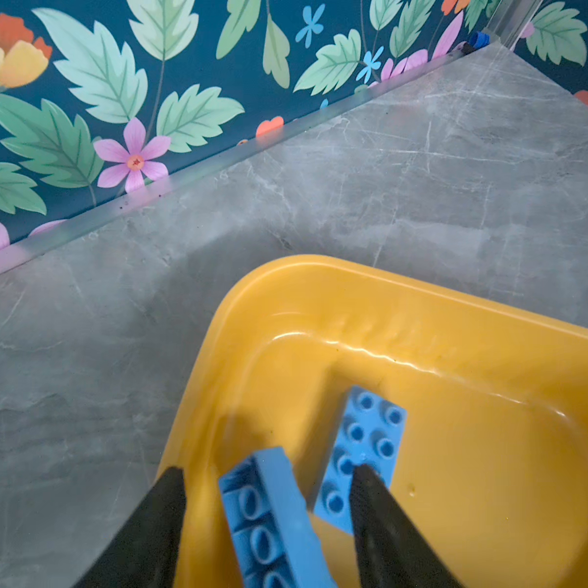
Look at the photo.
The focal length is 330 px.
If the flat brick at (363, 442) were nudged slightly to the right from the camera's view, would the flat brick at (363, 442) and the tilted brick at (267, 513) end up further apart or closer together?
Options: closer together | further apart
further apart
If the flat brick at (363, 442) were slid straight toward the tilted brick at (267, 513), would it move right or left across the image?
Options: right | left
left
